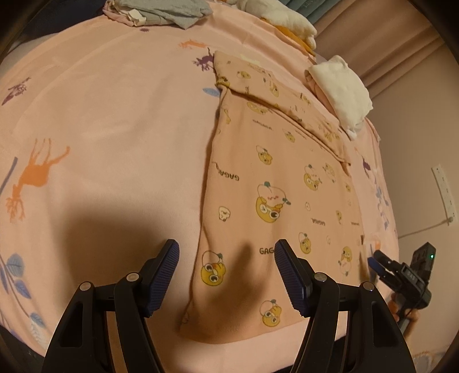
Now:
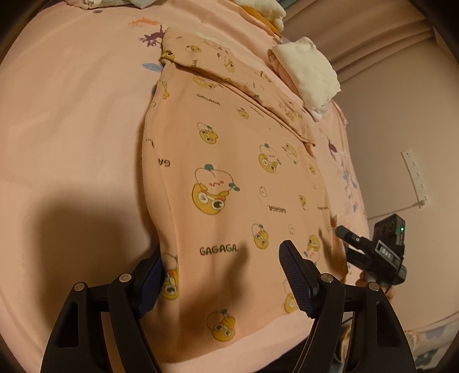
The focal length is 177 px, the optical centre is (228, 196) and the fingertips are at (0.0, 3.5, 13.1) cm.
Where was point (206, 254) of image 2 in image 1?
[264, 253]
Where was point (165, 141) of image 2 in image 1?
[233, 160]
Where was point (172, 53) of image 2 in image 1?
[227, 79]
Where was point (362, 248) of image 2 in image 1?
[392, 270]
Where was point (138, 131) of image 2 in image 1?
[206, 149]
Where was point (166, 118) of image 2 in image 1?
[231, 141]
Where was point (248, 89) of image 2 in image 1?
[293, 114]
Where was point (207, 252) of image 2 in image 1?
[265, 251]
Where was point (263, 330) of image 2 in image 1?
[300, 323]
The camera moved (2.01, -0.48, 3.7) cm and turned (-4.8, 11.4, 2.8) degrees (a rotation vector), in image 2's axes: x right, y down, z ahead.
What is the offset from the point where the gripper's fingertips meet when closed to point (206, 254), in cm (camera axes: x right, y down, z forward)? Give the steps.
Same point in image 1: (264, 253)
Lens distortion: too large to triangulate
Depth ≈ 12.4 cm
Right of the camera ≈ -1.7 cm
Down from the camera ≈ 4.2 cm
From the fingertips = (right, down, depth) − fingertips = (-1.7, 4.2, 12.4) − (0.0, 3.5, 13.1) = (-1.7, 0.7, -0.7) cm
Is that point where the fingertips would close? yes
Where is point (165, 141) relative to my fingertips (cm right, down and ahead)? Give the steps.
Same point in image 1: (233, 160)
Lens distortion: too large to triangulate
Depth ≈ 13.4 cm
Right of the camera ≈ -5.2 cm
Down from the camera ≈ -4.6 cm
From the fingertips = (right, down, depth) − fingertips = (-5.2, -4.6, 13.4) − (0.0, 3.5, 13.1) = (-5.2, -8.1, 0.3) cm
Is that point where the fingertips would close? no
